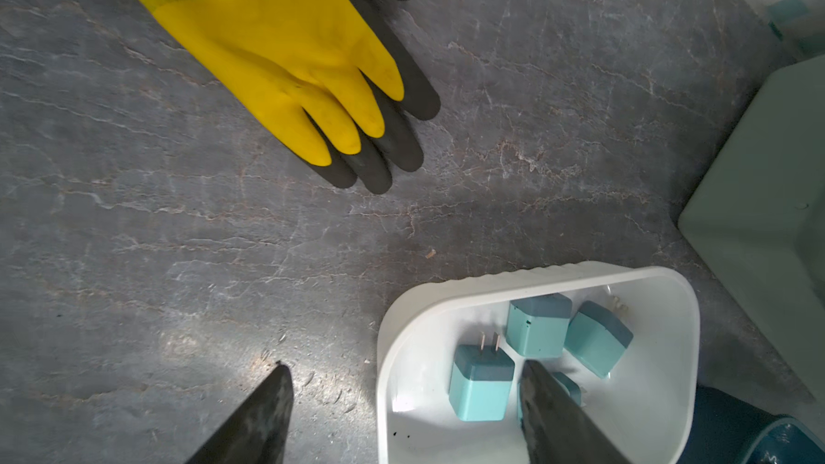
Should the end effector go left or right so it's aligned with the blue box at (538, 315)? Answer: right
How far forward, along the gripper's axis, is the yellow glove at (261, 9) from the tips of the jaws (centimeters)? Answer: 14.2 centimeters
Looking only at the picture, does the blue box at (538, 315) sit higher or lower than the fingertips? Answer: higher
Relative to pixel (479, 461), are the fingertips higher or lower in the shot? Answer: higher
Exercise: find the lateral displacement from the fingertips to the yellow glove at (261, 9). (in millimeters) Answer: 79 millimeters left
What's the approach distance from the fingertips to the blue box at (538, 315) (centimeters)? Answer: 11.7 centimeters
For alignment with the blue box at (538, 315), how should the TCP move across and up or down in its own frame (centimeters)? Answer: 10.4 centimeters right; 8.1 centimeters down
